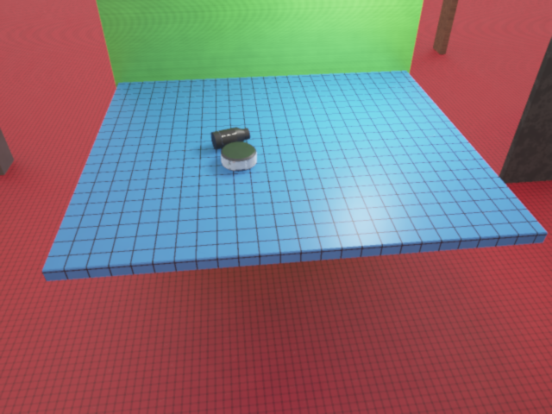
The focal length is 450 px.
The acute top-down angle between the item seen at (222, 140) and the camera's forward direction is 66 deg.
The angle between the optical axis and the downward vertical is 51 deg.
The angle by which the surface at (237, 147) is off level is 0 deg.
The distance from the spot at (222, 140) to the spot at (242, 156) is 4 inches.
